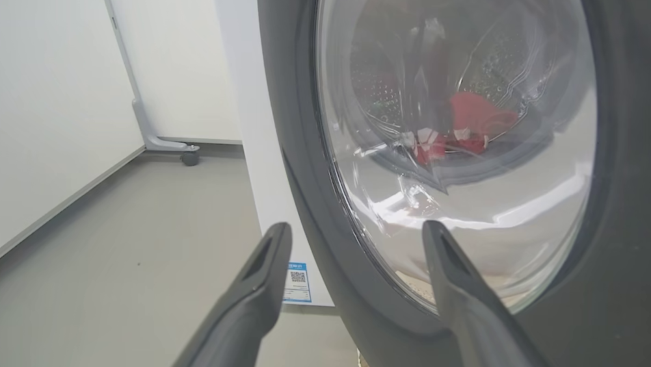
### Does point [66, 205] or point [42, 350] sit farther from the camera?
point [66, 205]

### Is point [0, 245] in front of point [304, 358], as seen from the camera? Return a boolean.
false

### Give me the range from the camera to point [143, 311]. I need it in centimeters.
63.1

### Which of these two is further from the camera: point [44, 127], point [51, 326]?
point [44, 127]

